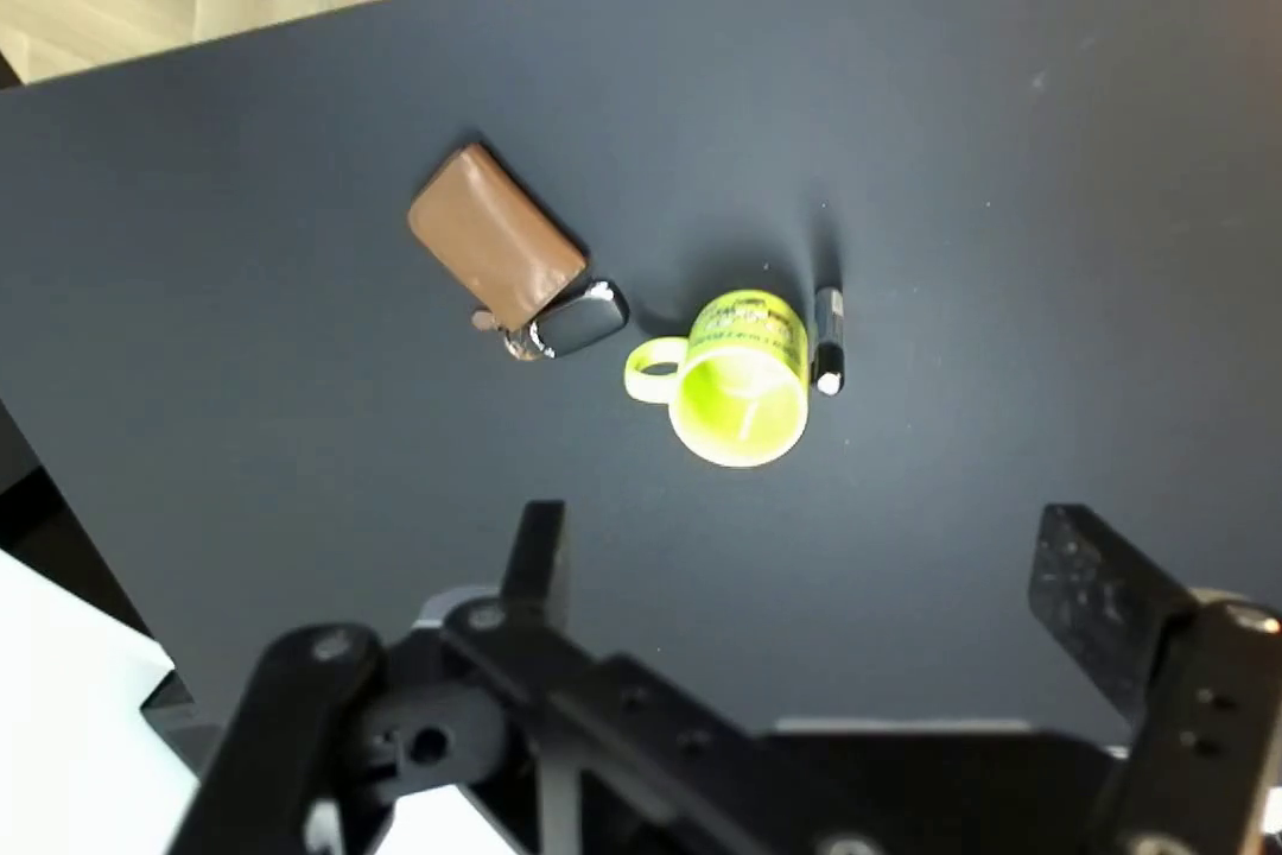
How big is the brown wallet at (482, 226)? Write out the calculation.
Real size ≈ 11.1 cm
Endpoints: (435, 176), (551, 300)
Size in pixels = √((551 − 435)² + (300 − 176)²) = 170 px
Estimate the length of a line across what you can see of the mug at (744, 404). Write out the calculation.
Real size ≈ 10.4 cm
Endpoints: (694, 324), (777, 458)
Size in pixels = √((777 − 694)² + (458 − 324)²) = 158 px
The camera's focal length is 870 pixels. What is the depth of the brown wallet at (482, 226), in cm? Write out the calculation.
Depth = focal length × real size ÷ size in pixels = 870 × 11.1 ÷ 170 = 56.8 cm
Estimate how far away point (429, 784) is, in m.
0.115
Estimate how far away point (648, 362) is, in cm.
61.1
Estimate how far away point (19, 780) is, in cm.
123.6
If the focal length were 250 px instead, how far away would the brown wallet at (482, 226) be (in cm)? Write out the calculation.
Depth = focal length × real size ÷ size in pixels = 250 × 11.1 ÷ 170 = 16.3 cm
